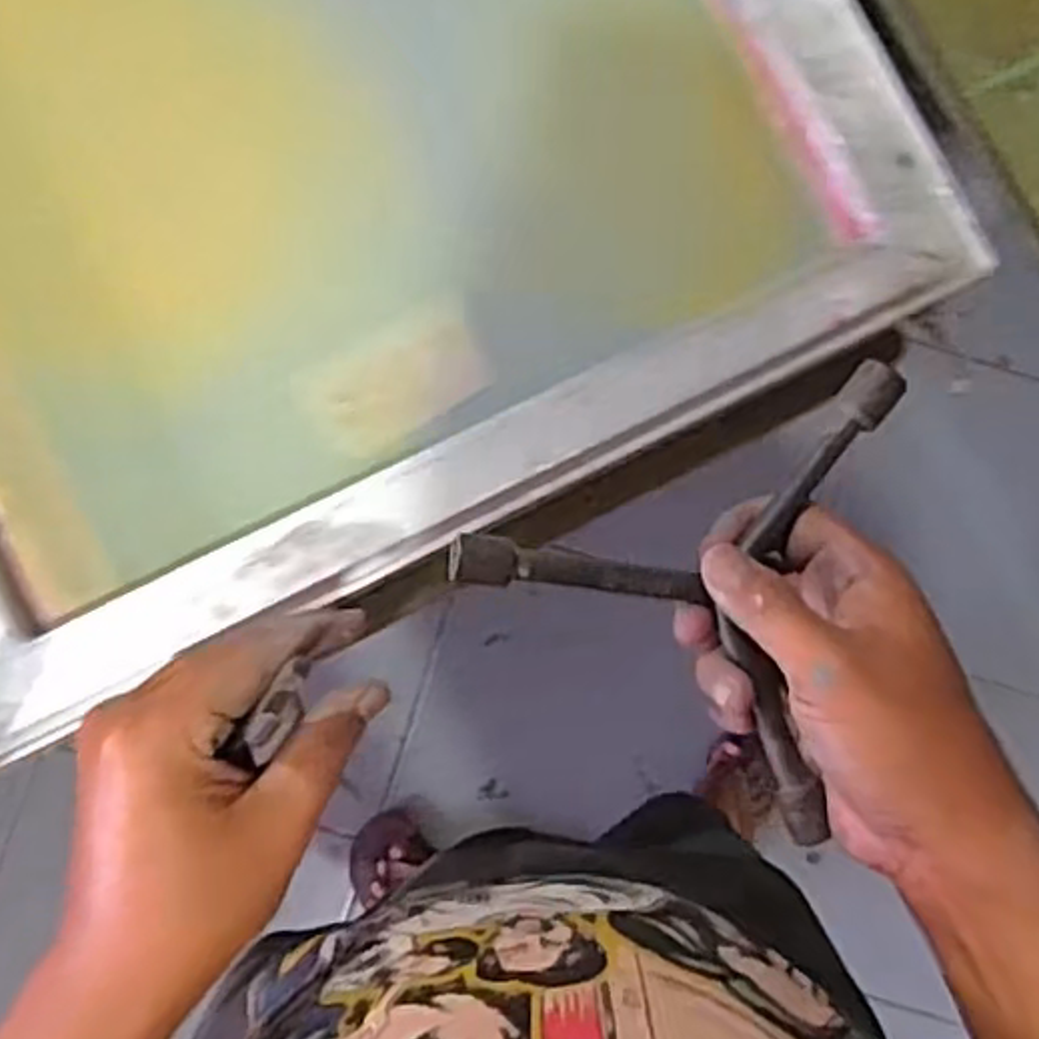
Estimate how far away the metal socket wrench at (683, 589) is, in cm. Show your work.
Edges: (449, 580), (905, 379)
True size across the line of sight ≈ 16.1 cm
Size in the image = √((905 − 449)² + (580 − 379)²) = 498 px
Focal length ≈ 1160 px
Depth = focal length × true size / size in the image = 1160 × 16.1 / 498 = 37.5 cm
